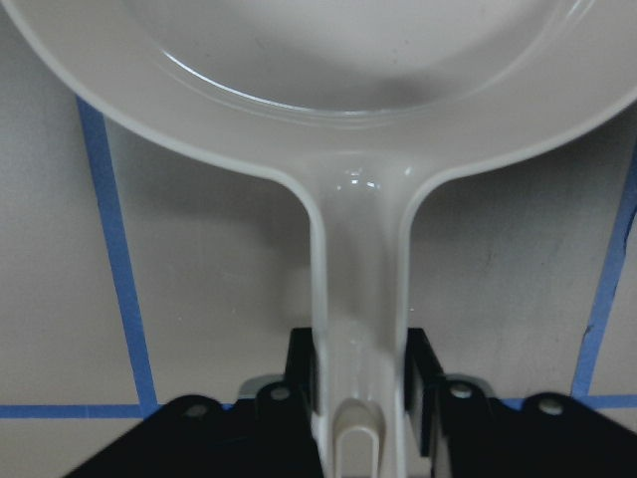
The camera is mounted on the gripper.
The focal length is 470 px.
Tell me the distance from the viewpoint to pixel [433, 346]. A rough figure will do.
Around 24 cm.
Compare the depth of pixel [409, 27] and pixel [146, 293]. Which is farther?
Pixel [146, 293].
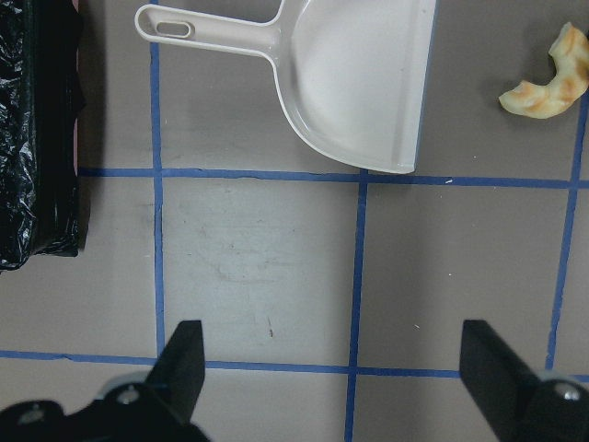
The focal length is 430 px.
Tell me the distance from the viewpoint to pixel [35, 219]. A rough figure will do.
Around 40 cm.
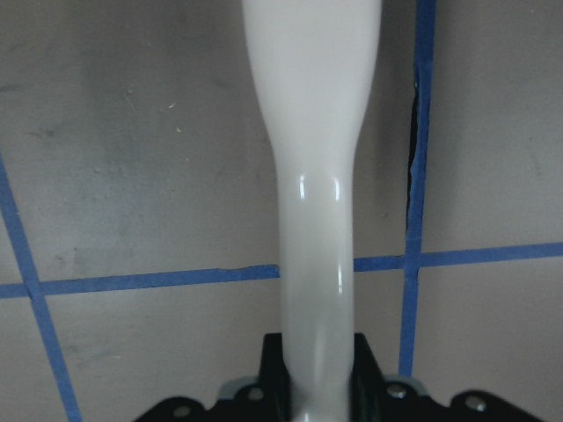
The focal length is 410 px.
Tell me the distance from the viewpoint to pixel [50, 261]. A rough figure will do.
Around 25 cm.
